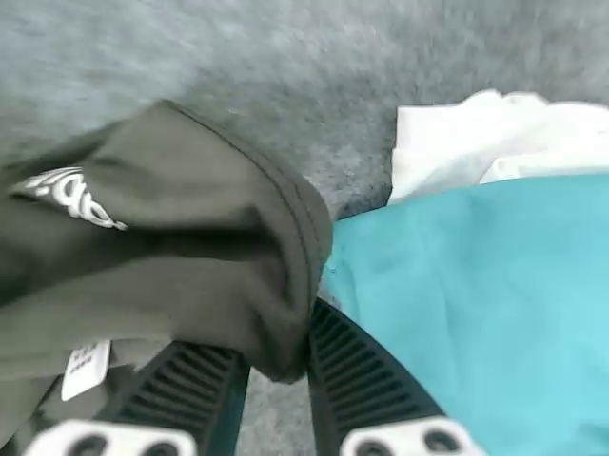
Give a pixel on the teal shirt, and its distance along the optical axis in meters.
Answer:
(476, 304), 0.203 meters

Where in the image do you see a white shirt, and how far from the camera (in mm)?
(476, 133), 205 mm

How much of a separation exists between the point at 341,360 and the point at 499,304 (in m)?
0.135

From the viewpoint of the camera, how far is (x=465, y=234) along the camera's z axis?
0.198 m

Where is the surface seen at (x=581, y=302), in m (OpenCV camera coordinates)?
(0.133, 0.038, 0.205)

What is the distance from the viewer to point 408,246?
7.73 inches

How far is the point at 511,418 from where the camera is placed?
0.709ft

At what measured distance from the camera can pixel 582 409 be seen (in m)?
0.216

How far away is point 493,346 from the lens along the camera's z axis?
20.8 cm

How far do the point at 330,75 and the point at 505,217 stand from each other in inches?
4.10

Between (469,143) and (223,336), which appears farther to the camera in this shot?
(469,143)

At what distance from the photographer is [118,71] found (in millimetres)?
203

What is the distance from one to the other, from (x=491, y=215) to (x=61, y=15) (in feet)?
0.711

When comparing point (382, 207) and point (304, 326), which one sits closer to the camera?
point (304, 326)

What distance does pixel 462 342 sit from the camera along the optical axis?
0.207m

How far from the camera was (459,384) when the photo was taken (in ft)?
0.693

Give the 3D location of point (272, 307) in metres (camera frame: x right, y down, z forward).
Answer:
(-0.007, 0.022, 0.111)

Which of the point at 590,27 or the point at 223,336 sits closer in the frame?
the point at 223,336

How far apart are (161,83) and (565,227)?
0.653 ft
